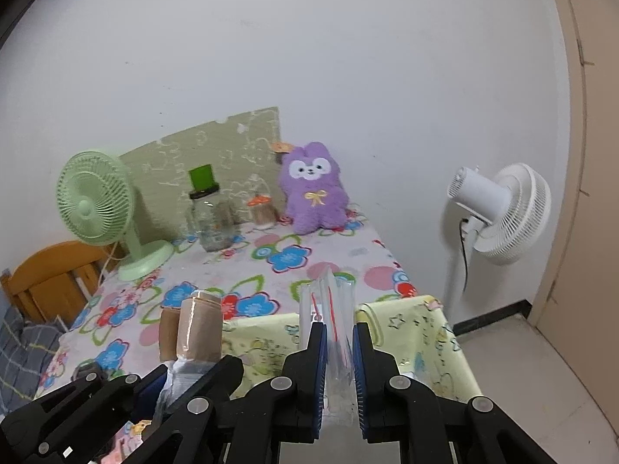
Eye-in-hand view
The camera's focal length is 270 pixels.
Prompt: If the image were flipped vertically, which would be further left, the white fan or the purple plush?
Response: The purple plush.

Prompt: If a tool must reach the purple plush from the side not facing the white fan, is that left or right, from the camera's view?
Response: Left.

